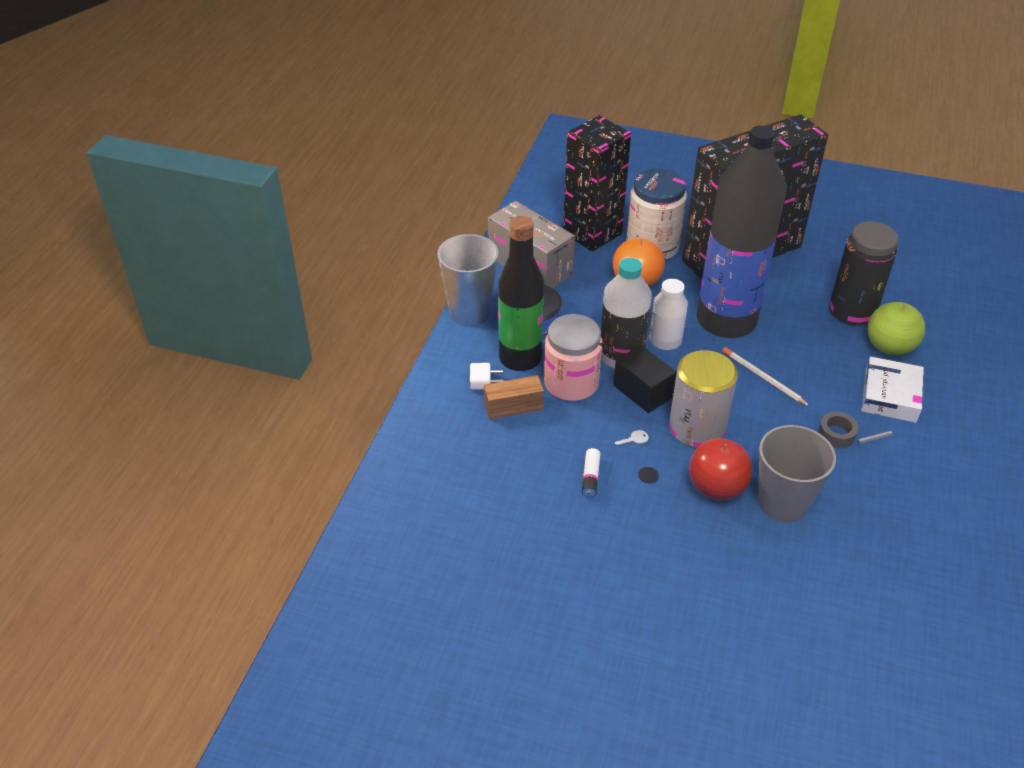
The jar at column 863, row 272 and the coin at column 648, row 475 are 1.4ft apart.
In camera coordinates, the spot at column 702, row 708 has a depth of 3.7ft.
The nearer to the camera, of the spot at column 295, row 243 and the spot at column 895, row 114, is the spot at column 295, row 243.
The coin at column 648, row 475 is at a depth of 4.4ft.
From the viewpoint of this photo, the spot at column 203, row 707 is 6.8ft away.
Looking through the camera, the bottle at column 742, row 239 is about 4.6ft away.
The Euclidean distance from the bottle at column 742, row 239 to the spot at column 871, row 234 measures 0.7ft.
